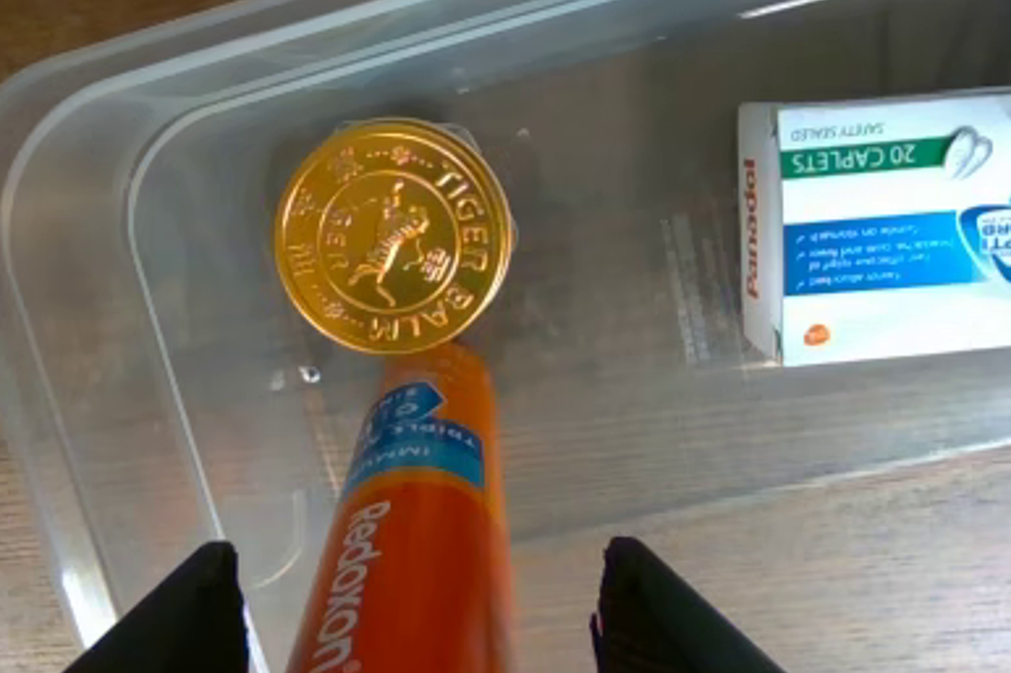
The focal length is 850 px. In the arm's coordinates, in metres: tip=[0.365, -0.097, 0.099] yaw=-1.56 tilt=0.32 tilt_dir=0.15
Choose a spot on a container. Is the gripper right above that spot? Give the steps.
Container: at (965, 522)
Going straight down, the gripper lands at: (448, 360)
Gap right in the image ~ 0.127 m
Gap up in the image ~ -0.038 m
Image right, in the arm's axes = (cos(yaw), sin(yaw)) = (cos(-1.56), sin(-1.56)) = (0.011, -1.000)
Image up, in the arm's axes = (-sin(yaw), cos(yaw)) = (1.000, 0.011)
Move = gap right * image right + gap up * image up = 0.127 * (0.011, -1.000) + (-0.038) * (1.000, 0.011) = (-0.037, -0.127) m
Target = tip + move = (0.365, -0.097) + (-0.037, -0.127) = (0.328, -0.224) m
Length of the move = sqrt((-0.037)**2 + (-0.127)**2) = 0.132 m
Lined up (within 0.02 m)? 0.132 >= 0.02, so no
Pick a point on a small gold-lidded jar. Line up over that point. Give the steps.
Small gold-lidded jar: at (394, 226)
Going straight down, the gripper lands at: (448, 360)
Gap right in the image ~ -0.009 m
Gap up in the image ~ 0.036 m
Image right, in the arm's axes = (cos(yaw), sin(yaw)) = (cos(-1.56), sin(-1.56)) = (0.011, -1.000)
Image up, in the arm's axes = (-sin(yaw), cos(yaw)) = (1.000, 0.011)
Move = gap right * image right + gap up * image up = -0.009 * (0.011, -1.000) + 0.036 * (1.000, 0.011) = (0.036, 0.009) m
Target = tip + move = (0.365, -0.097) + (0.036, 0.009) = (0.401, -0.088) m
Length of the move = sqrt(0.036**2 + 0.009**2) = 0.037 m
Lined up already (within 0.02 m)? 0.037 >= 0.02, so no
